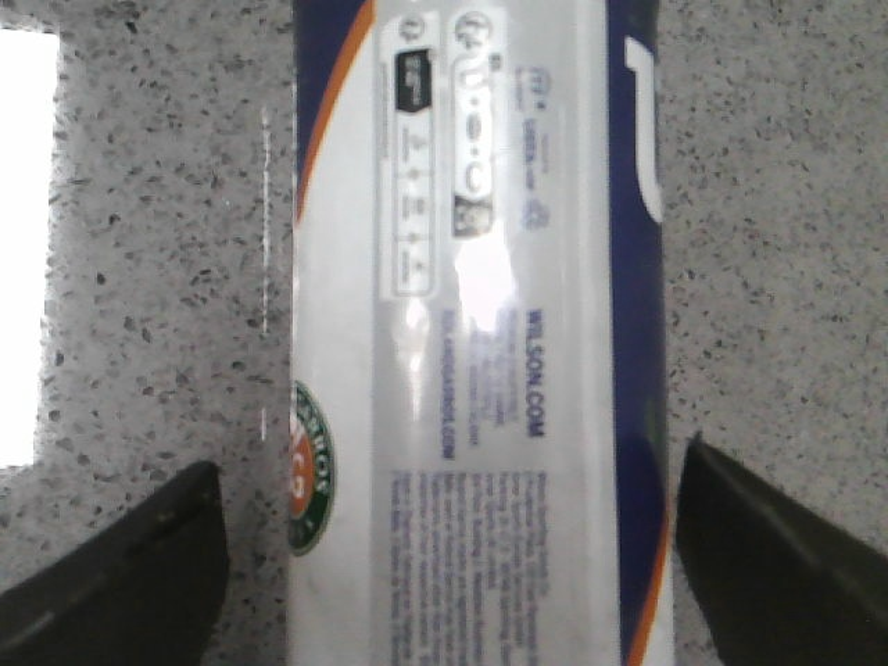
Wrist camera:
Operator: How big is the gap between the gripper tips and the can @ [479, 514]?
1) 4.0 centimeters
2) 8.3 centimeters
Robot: 1
